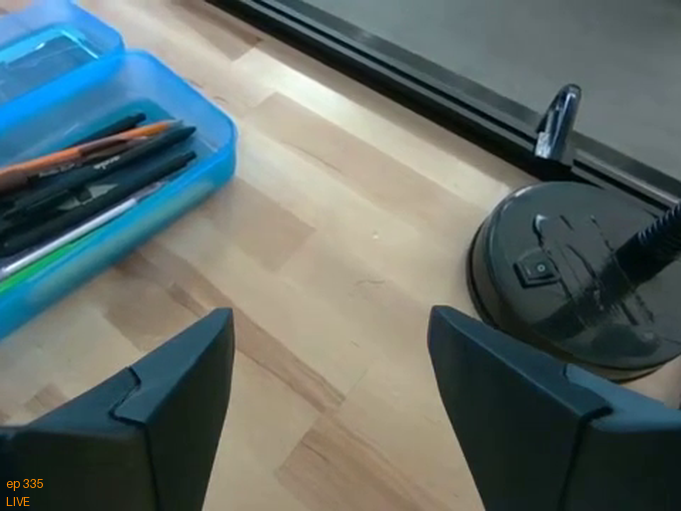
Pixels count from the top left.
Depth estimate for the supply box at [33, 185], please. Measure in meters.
About 0.307 meters.
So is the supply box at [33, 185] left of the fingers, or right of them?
Left.
